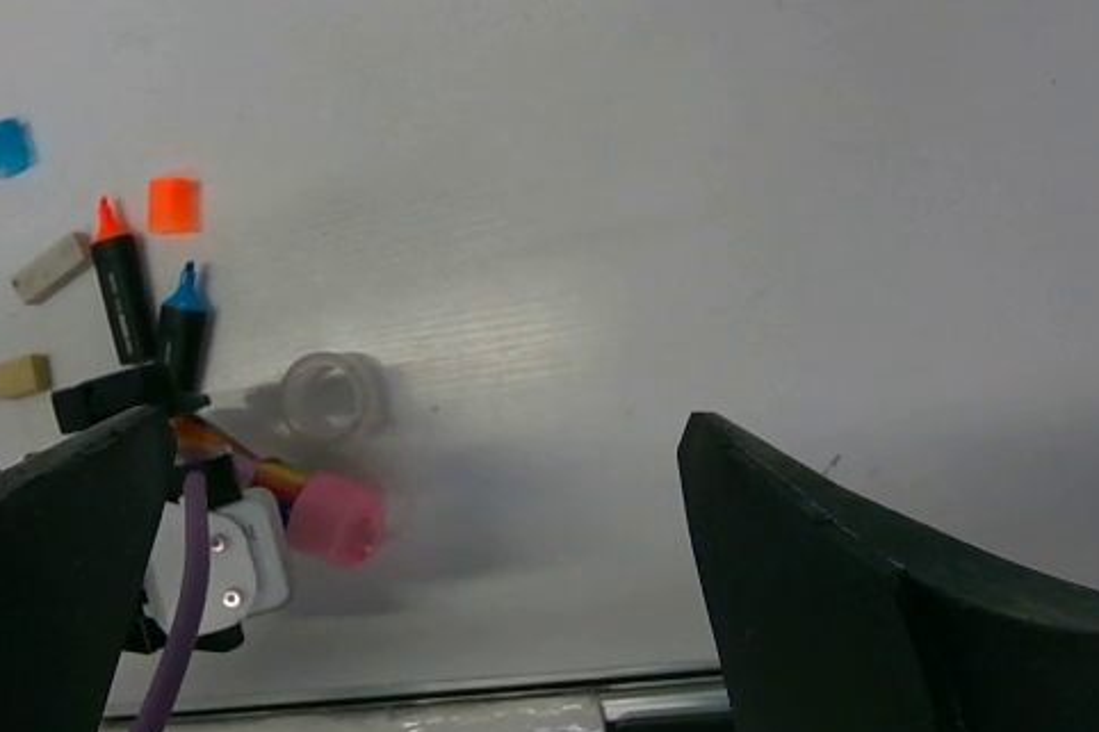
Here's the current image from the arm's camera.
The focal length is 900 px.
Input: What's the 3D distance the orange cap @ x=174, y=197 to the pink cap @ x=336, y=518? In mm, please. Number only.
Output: 209
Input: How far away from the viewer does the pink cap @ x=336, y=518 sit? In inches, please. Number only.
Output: 17.1
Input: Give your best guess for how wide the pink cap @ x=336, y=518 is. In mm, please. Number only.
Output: 47
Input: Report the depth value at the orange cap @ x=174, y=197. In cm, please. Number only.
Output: 50.9
